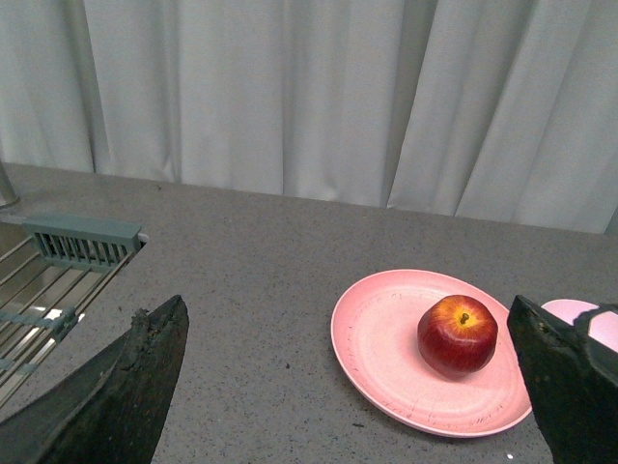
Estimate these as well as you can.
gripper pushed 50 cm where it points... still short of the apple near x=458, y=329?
no

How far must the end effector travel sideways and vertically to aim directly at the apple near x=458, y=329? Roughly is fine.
right by 14 cm; down by 20 cm

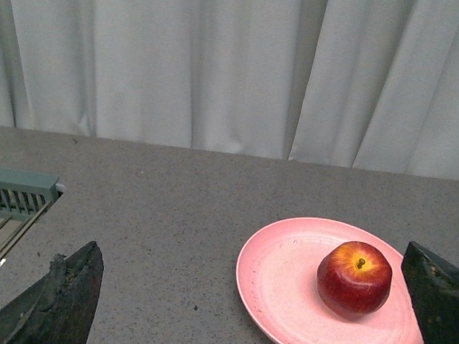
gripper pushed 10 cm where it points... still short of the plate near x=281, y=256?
yes

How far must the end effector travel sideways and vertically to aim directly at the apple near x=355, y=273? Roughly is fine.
right by 14 cm; down by 20 cm

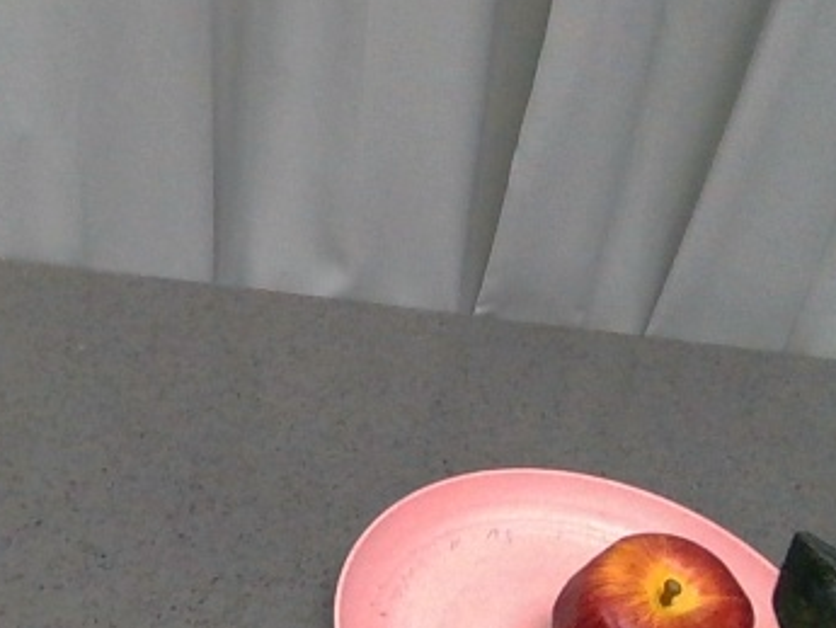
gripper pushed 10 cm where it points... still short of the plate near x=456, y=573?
yes

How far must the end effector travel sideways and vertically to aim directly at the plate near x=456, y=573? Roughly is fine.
right by 8 cm; down by 26 cm

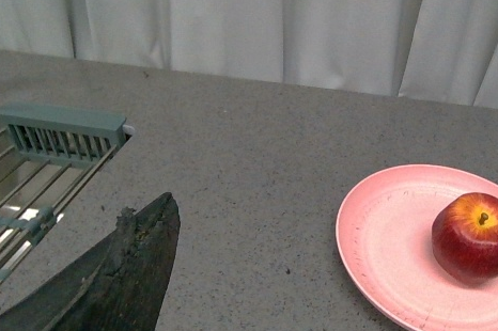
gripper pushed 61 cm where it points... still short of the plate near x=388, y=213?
no

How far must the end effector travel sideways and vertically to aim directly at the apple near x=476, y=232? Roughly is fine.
right by 14 cm; down by 20 cm

